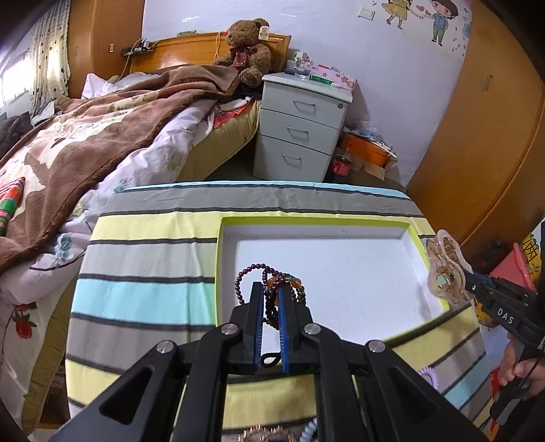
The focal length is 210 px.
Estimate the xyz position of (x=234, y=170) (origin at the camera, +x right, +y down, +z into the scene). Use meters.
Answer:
(-0.197, -0.359, 1.144)

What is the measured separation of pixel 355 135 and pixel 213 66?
0.869 metres

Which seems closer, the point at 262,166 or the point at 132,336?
the point at 132,336

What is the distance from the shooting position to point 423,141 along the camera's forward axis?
101.0cm

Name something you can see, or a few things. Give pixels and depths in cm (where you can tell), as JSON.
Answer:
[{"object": "green-rimmed tray", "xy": [417, 243], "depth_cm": 25.5}, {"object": "beaded bracelets", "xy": [272, 284]}]

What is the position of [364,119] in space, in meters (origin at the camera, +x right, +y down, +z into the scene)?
(0.604, -0.725, 1.082)

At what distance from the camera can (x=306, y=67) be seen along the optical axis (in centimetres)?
85.8

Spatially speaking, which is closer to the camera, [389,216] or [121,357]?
[121,357]

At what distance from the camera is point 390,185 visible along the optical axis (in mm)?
1324

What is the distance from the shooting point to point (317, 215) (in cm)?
29.6

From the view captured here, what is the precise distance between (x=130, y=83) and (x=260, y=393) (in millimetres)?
1576

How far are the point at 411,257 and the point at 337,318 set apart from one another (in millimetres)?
167

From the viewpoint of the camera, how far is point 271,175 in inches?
43.64

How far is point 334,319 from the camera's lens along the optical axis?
0.197 metres

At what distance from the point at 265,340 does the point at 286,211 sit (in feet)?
0.574

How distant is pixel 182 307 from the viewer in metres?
0.183

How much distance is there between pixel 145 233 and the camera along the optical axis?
23.1 centimetres

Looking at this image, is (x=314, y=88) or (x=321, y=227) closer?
(x=321, y=227)
